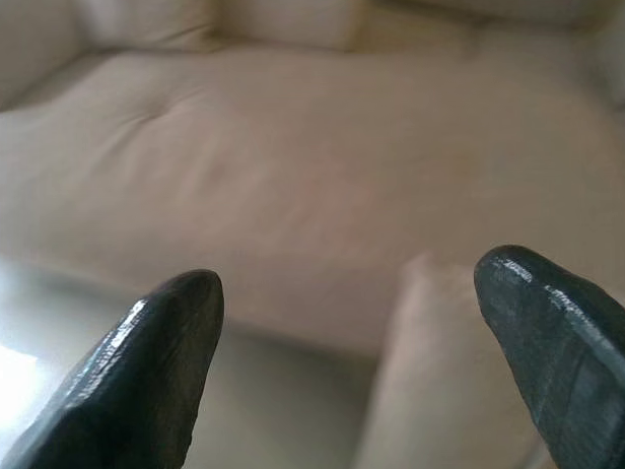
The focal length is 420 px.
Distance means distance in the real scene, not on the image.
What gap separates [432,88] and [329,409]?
683 mm

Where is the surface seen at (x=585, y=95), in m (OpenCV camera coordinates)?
(0.593, -0.300, 0.889)

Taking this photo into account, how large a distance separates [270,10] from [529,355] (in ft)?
3.192

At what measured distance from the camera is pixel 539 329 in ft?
0.252

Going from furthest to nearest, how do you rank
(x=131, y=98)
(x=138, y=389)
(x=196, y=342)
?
(x=131, y=98)
(x=196, y=342)
(x=138, y=389)

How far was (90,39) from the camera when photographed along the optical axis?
88.7 centimetres

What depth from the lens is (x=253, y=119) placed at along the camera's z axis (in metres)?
0.771

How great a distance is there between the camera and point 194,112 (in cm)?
77.5

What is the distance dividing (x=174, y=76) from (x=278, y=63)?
0.715ft

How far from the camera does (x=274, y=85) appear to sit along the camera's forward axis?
82.7cm

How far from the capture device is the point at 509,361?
3.54 inches

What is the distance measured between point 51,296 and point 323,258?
2.044 ft

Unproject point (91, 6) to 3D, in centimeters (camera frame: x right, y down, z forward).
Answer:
(-45.2, -46.7, 84.8)

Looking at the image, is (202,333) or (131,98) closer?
(202,333)

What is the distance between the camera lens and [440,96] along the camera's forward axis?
2.774 ft

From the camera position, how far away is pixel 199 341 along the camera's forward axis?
0.272 ft

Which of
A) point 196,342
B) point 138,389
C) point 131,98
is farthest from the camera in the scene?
point 131,98

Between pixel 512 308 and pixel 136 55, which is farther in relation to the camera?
pixel 136 55

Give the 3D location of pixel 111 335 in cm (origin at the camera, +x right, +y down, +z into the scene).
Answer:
(-3.3, 1.7, 6.9)

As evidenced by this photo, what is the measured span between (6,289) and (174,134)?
0.492m

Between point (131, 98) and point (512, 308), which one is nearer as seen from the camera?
point (512, 308)

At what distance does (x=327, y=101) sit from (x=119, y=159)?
394 millimetres

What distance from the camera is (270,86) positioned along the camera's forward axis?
2.711 ft
